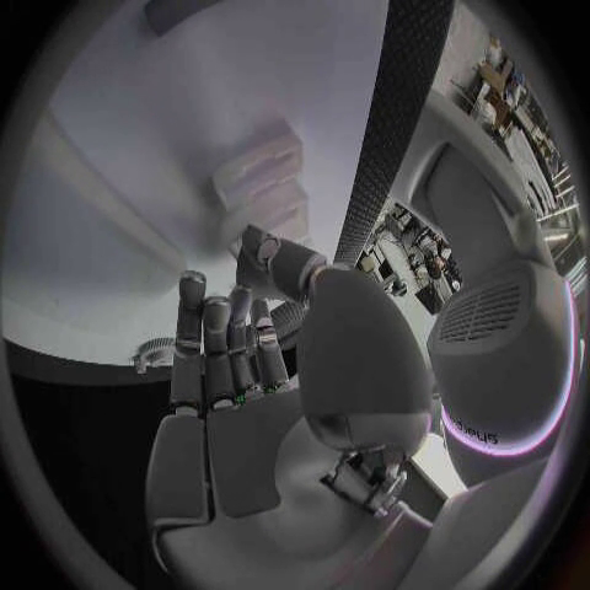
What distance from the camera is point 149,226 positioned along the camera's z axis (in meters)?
0.079

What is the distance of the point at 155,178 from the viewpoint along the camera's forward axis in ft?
0.205

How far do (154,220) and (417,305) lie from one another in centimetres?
350.3

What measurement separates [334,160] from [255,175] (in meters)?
0.070

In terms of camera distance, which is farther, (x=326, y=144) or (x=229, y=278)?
(x=229, y=278)

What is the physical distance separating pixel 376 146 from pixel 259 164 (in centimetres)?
12.3

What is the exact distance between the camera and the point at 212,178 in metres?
0.084

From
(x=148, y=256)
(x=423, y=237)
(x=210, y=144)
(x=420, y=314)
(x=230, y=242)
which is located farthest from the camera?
(x=420, y=314)

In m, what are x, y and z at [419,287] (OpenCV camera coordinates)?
(2.430, -0.108, 2.550)

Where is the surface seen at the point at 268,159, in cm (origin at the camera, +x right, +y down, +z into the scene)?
(-1.3, -6.4, 8.5)

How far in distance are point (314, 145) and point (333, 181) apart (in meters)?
0.044

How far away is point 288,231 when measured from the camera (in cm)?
15.9

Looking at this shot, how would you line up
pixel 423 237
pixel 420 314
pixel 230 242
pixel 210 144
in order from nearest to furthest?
1. pixel 210 144
2. pixel 230 242
3. pixel 423 237
4. pixel 420 314

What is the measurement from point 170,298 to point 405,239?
266.6 centimetres

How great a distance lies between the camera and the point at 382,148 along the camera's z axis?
0.129 metres

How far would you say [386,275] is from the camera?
142.2 centimetres

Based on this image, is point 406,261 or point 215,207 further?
point 406,261

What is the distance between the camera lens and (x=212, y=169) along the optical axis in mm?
79

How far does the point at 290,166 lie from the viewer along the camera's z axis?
9.7 cm

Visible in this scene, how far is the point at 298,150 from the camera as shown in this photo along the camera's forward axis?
0.280ft

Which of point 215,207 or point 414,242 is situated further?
point 414,242

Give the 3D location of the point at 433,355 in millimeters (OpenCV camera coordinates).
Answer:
(231, 80, 201)
